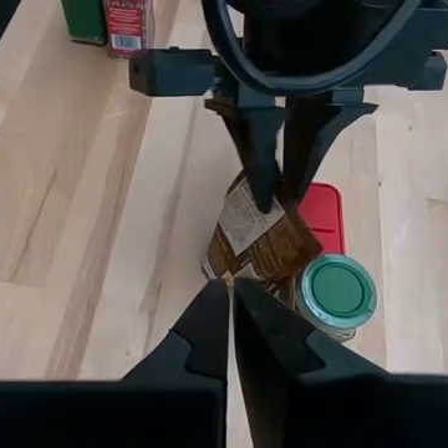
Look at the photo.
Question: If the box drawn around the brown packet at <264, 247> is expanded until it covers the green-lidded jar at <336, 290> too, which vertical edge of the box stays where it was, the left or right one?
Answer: left

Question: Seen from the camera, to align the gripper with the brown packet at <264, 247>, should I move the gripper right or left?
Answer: right

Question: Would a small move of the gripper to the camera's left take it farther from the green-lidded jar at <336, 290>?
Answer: yes

